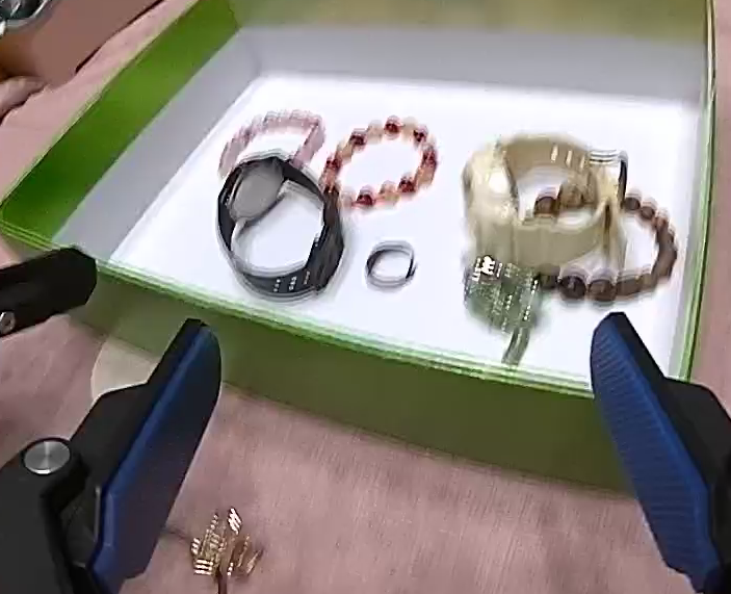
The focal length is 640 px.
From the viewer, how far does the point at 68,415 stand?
269mm

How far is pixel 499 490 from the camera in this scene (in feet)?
0.677

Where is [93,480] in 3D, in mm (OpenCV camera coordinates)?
(-37, 27, 81)

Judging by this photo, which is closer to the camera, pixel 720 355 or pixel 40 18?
pixel 720 355

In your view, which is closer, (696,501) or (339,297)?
(696,501)

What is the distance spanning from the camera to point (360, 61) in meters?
0.350

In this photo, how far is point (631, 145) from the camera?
27.8 cm

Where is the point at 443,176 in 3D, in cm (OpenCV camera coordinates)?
(3.7, -5.7, 29.9)

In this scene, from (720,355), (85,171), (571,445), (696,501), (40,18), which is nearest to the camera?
(696,501)

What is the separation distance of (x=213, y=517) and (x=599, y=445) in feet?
0.458

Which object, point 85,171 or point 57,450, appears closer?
point 57,450

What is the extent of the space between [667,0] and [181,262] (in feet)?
0.859

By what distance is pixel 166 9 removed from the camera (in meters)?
0.516

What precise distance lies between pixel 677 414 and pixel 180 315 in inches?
6.43

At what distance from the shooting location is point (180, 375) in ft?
0.342

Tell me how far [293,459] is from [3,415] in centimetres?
15.5

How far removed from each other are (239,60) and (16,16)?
25.6 cm

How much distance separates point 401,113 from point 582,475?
22.0 centimetres

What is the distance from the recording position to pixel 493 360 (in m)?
0.234

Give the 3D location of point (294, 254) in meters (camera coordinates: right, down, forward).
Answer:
(-0.032, -0.019, 0.293)

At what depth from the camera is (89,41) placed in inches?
19.19

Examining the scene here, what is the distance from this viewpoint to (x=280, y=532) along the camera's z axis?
0.217 meters

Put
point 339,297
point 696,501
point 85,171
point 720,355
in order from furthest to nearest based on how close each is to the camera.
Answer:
point 85,171, point 339,297, point 720,355, point 696,501
